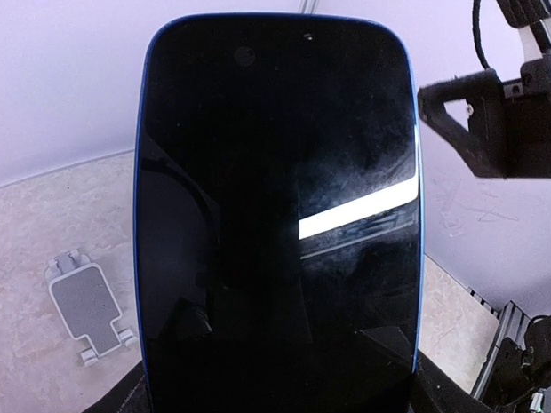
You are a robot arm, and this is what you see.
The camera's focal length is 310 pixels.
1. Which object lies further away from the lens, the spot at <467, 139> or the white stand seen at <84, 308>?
The white stand seen at <84, 308>
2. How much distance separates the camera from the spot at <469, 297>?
48.9 centimetres
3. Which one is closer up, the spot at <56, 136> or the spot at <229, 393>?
The spot at <229, 393>
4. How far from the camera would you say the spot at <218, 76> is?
6.9 centimetres
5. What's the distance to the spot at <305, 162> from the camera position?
7.0 centimetres
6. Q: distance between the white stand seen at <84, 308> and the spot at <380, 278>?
31.8 centimetres
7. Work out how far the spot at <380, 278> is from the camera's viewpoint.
7.0 centimetres
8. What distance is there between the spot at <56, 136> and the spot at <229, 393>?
58.2 centimetres
